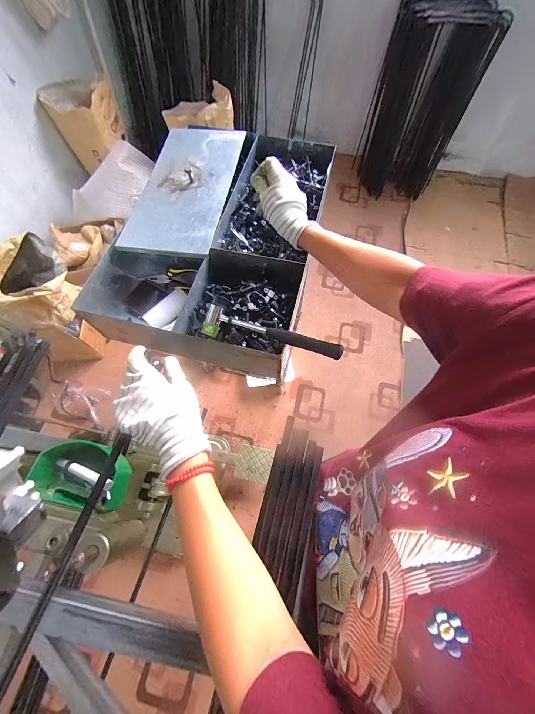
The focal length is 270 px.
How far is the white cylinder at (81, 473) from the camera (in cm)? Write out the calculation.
Endpoints: (56, 461), (110, 488)
True size ≈ 9.9 cm
Apparent size = √((110 - 56)² + (488 - 461)²) = 60 px
Distance from the camera = focal length × true size / apparent size = 270 × 9.9 / 60 = 44.5 cm
